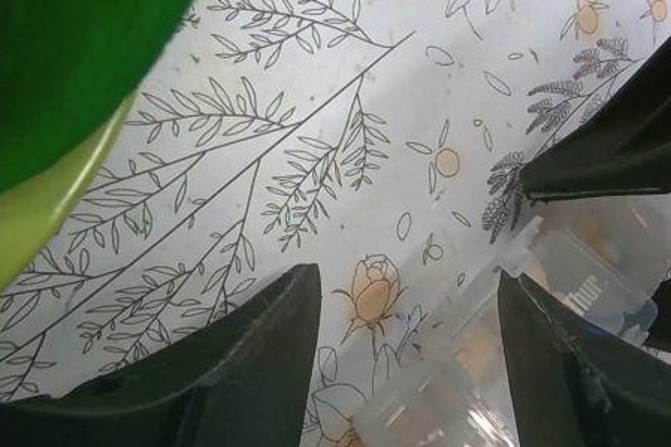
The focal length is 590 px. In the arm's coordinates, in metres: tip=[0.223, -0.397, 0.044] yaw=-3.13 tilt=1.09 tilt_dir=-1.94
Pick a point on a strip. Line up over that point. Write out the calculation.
Strip: pixel (449, 438)
Going straight down, the gripper lands at: (364, 280)
Offset right in the picture: about 0.014 m
Offset up in the picture: about -0.041 m
Picture right, in the arm's axes = (cos(yaw), sin(yaw)) = (cos(-3.13), sin(-3.13)) = (-1.000, -0.012)
Picture up, in the arm's axes = (-sin(yaw), cos(yaw)) = (0.012, -1.000)
Move = offset right * picture right + offset up * picture up = 0.014 * (-1.000, -0.012) + (-0.041) * (0.012, -1.000) = (-0.014, 0.041) m
New position = tip + move = (0.223, -0.397) + (-0.014, 0.041) = (0.209, -0.356) m
Distance to move = sqrt((-0.014)^2 + 0.041^2) = 0.043 m
Already lined up (within 0.02 m)? 0.043 >= 0.02, so no
